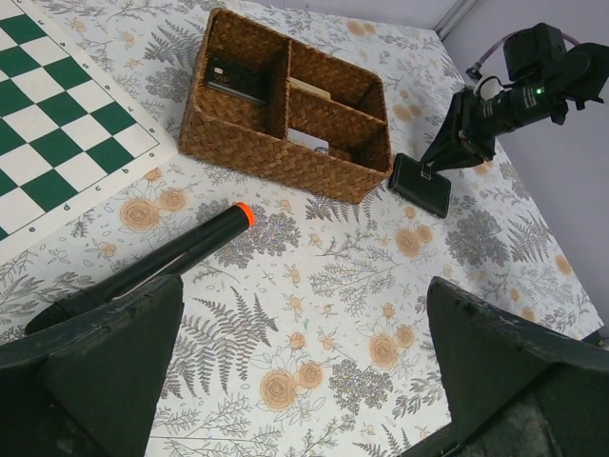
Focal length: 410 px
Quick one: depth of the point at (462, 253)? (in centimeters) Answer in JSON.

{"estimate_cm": 64.0}

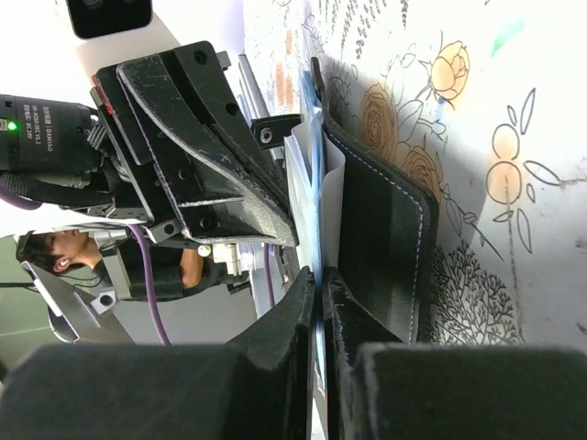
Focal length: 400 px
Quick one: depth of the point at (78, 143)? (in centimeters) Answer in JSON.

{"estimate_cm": 26.1}

